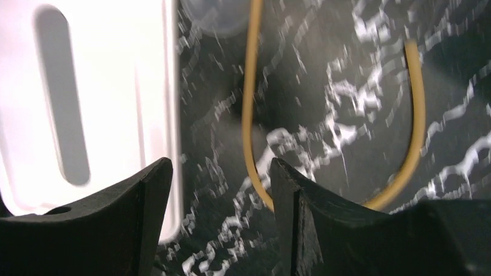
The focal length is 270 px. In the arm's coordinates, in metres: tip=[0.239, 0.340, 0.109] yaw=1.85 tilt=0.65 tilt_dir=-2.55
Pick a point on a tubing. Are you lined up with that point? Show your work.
Tubing: pixel (250, 105)
Going straight down, the gripper lands at: (245, 126)
Offset right in the image ≈ 0.004 m
Offset up in the image ≈ 0.020 m
Image right, in the arm's axes = (cos(yaw), sin(yaw)) = (cos(1.85), sin(1.85)) = (-0.276, 0.961)
Image up, in the arm's axes = (-sin(yaw), cos(yaw)) = (-0.961, -0.276)
Move = offset right × image right + offset up × image up = 0.004 × (-0.276, 0.961) + 0.020 × (-0.961, -0.276) = (-0.020, -0.002) m
Goal = tip + move = (0.239, 0.340) + (-0.020, -0.002) = (0.219, 0.338) m
Length of the move = √((-0.020)² + (-0.002)²) = 0.02010 m
Lined up (within 0.02 m)? 0.02010 ≥ 0.02, so no
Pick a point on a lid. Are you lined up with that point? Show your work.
Lid: pixel (66, 93)
Going straight down, the gripper lands at: (245, 126)
Offset right in the image ≈ -0.166 m
Offset up in the image ≈ 0.028 m
Image right, in the arm's axes = (cos(yaw), sin(yaw)) = (cos(1.85), sin(1.85)) = (-0.276, 0.961)
Image up, in the arm's axes = (-sin(yaw), cos(yaw)) = (-0.961, -0.276)
Move = offset right × image right + offset up × image up = -0.166 × (-0.276, 0.961) + 0.028 × (-0.961, -0.276) = (0.019, -0.167) m
Goal = tip + move = (0.239, 0.340) + (0.019, -0.167) = (0.258, 0.173) m
Length of the move = √(0.019² + (-0.167)²) = 0.168 m
Lined up (within 0.02 m)? 0.168 ≥ 0.02, so no
